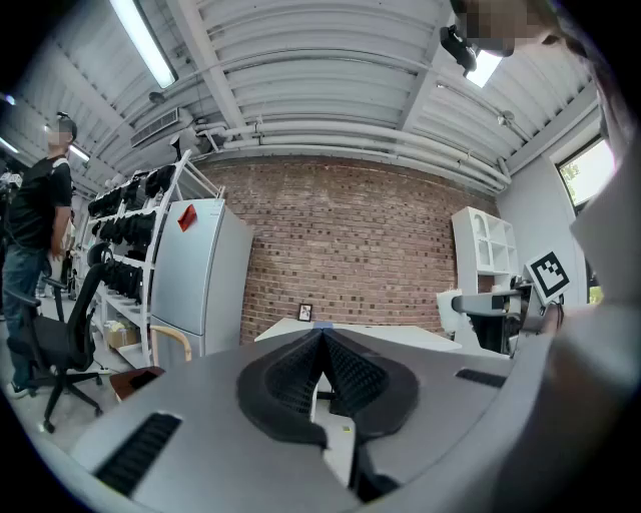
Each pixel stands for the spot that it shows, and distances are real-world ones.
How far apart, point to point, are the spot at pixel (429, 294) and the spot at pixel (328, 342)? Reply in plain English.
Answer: A string stretched from the spot at pixel (429, 294) to the spot at pixel (328, 342) would measure 1.65 m.
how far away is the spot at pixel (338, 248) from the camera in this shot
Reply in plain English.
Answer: The estimated depth of the spot at pixel (338, 248) from the camera is 1.39 m.
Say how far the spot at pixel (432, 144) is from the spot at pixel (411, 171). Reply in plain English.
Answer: A string stretched from the spot at pixel (432, 144) to the spot at pixel (411, 171) would measure 0.45 m.
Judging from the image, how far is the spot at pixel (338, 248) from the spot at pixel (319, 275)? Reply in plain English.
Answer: In the real scene, the spot at pixel (338, 248) and the spot at pixel (319, 275) are separated by 0.29 m, point to point.
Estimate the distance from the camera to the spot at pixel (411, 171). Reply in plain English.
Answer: The spot at pixel (411, 171) lies at roughly 1.56 m from the camera.
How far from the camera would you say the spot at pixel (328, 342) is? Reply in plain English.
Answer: The distance from the camera to the spot at pixel (328, 342) is 0.10 m.
